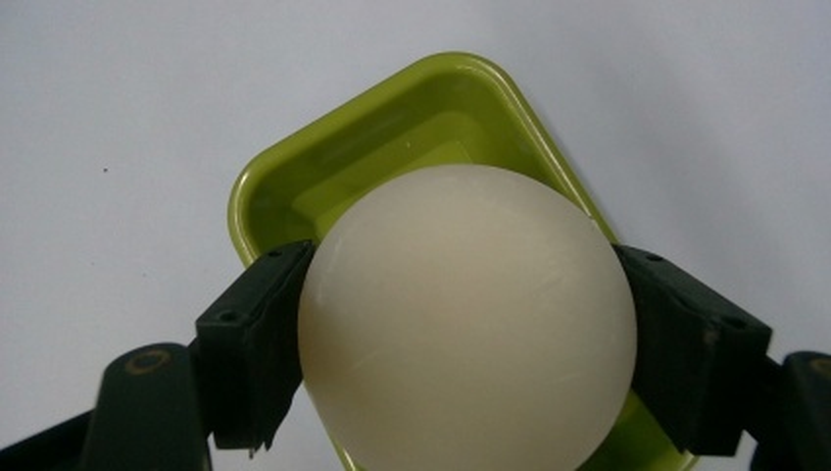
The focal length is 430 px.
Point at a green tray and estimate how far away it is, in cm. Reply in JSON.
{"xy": [445, 112], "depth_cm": 13.5}
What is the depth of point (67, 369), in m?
0.156
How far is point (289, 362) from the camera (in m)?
0.079
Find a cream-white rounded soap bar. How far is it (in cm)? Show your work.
Position in the image: (469, 311)
Endpoints: (300, 317), (634, 317)
Size in pixels = 634 − 300 = 334 px
Actual size ≈ 6.2 cm
Depth = focal length × actual size ÷ size in pixels = 430 × 6.2 ÷ 334 = 8.0 cm
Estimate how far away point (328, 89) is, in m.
0.159
